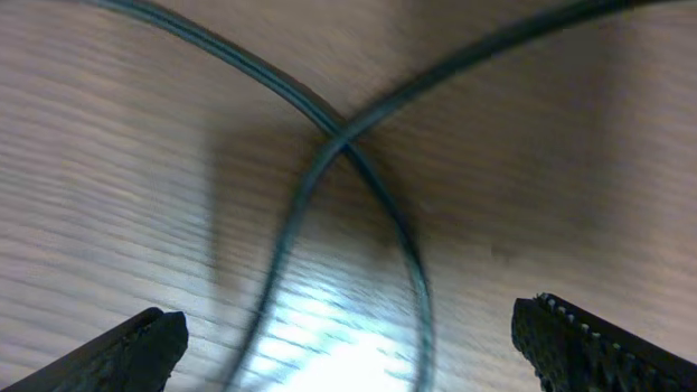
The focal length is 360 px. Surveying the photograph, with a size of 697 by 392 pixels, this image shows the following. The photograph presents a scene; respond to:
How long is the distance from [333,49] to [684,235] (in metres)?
0.12

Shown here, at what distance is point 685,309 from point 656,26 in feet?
0.30

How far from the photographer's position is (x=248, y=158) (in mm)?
112

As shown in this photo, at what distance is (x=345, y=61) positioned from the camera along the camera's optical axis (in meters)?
0.11

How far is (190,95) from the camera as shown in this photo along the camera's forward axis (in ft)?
0.36

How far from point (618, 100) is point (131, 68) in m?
0.15

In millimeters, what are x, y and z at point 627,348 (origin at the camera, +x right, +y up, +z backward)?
(52, -28, -66)

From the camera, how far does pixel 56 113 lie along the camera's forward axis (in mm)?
111

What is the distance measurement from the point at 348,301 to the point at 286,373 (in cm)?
3.3

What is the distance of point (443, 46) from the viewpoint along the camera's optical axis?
10.7 cm

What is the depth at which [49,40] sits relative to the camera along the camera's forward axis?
10.8 cm

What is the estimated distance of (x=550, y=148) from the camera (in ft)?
0.36

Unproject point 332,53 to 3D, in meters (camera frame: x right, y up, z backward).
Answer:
(-0.005, 0.042, -0.108)

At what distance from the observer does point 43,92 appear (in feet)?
0.36

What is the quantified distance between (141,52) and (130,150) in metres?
0.03

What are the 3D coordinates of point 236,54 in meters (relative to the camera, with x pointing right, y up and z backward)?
(-0.033, 0.042, -0.108)

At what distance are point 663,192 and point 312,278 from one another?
11.4 centimetres

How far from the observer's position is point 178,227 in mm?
115
